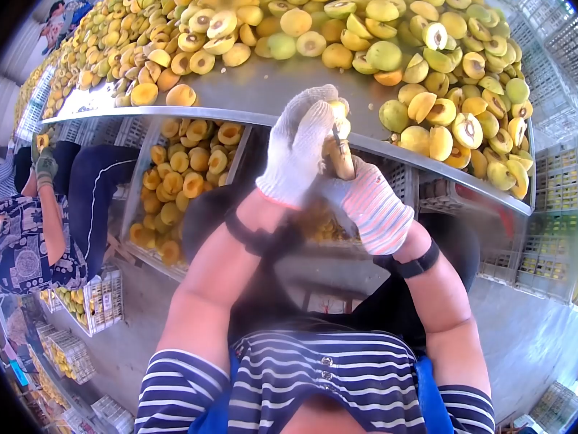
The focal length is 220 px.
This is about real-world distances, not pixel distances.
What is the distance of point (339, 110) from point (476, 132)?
0.284 m

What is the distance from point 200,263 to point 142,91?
18.82 inches

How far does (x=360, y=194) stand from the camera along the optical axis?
237 mm

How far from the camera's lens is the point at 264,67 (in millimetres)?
405

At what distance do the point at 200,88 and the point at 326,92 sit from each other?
1.205 feet

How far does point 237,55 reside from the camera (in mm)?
386

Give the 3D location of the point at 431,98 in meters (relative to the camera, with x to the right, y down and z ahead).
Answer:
(0.241, -0.205, 0.283)

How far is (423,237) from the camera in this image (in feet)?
0.782

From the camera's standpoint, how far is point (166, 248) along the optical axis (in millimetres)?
595

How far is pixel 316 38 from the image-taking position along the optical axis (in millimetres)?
343

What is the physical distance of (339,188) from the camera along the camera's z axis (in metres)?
0.248

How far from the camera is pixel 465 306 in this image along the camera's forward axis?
0.732 feet

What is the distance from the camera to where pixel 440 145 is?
11.08 inches

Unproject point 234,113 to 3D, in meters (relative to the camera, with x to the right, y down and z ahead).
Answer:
(-0.098, -0.179, 0.349)

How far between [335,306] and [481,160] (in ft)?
2.151

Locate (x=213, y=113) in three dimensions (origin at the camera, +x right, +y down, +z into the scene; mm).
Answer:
(-138, -184, 350)
